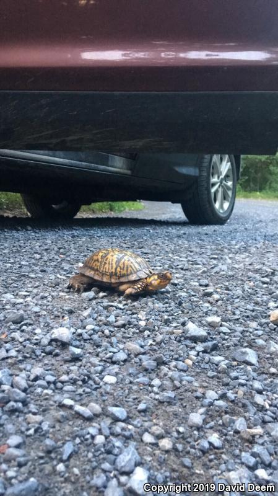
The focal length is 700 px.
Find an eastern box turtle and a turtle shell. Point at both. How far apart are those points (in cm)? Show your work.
Eastern box turtle: pixel (119, 273), depth ≈ 126.1 cm
Turtle shell: pixel (115, 266), depth ≈ 127.5 cm
Gap in the image plane ≈ 1.4 cm
Depth gap = 127.5 - 126.1 = 1.4 cm
Total distance = sqrt(gap in the image plane^2 + depth gap^2) = sqrt(1.4^2 + 1.4^2) = 2.0 cm
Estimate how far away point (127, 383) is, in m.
0.993
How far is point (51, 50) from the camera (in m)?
1.010
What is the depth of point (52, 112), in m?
1.048
